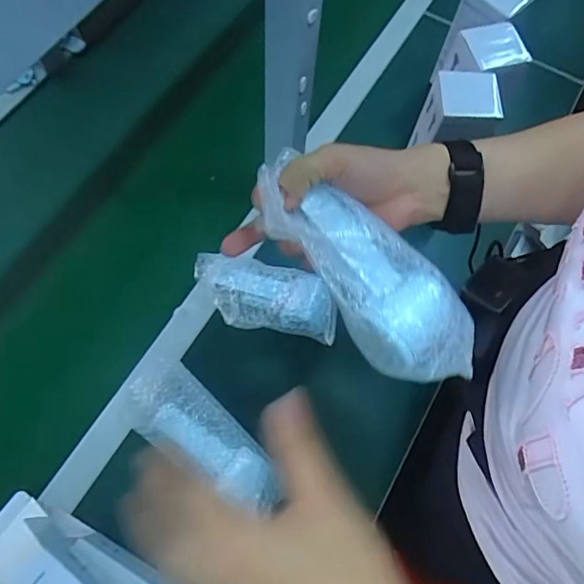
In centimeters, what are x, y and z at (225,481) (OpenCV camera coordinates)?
(-6.9, 19.7, 50.7)

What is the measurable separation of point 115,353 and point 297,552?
0.962 m

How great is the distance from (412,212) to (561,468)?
0.207 metres

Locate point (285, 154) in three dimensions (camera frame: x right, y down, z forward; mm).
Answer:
(-5, -100, 358)

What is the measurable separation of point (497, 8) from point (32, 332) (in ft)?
3.238

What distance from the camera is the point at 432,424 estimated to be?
1.862ft

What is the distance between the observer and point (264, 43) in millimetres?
694

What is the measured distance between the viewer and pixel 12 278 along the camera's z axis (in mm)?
904

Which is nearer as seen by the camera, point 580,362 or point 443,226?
point 580,362

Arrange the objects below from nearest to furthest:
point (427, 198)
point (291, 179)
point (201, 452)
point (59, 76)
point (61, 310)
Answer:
1. point (291, 179)
2. point (427, 198)
3. point (201, 452)
4. point (59, 76)
5. point (61, 310)

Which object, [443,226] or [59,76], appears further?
[59,76]

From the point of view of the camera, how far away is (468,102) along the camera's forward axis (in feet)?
2.038

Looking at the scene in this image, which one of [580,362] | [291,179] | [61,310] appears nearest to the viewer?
[580,362]

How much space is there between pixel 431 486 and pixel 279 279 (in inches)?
11.73

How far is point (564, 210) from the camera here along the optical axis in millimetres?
386

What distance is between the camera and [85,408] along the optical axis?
112.6 centimetres

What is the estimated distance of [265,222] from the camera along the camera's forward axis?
1.069 ft

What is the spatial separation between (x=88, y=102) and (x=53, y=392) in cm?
61.2

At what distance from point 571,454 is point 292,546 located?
0.135 m

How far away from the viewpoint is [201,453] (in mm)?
520

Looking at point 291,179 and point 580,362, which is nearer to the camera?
point 580,362

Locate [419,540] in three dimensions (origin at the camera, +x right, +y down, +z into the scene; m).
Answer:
(0.145, 0.281, 0.556)

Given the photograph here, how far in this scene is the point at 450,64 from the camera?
2.158 ft
